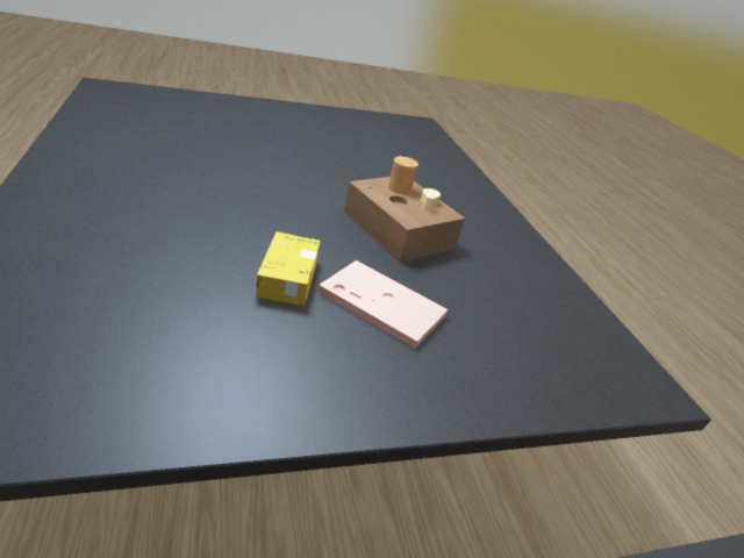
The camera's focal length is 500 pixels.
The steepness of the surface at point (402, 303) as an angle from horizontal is 0 degrees.
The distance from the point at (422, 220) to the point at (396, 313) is 24 centimetres.
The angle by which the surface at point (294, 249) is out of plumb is 90 degrees.
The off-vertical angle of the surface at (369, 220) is 0 degrees.
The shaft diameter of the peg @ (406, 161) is 5 centimetres.
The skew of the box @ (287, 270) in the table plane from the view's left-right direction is 86 degrees.
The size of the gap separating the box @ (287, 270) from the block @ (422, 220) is 15 centimetres.
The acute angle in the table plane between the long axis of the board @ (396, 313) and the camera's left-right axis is 34 degrees.
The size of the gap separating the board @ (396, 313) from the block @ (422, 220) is 8 centimetres.
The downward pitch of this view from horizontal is 35 degrees.
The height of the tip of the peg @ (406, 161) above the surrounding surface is 6 centimetres.
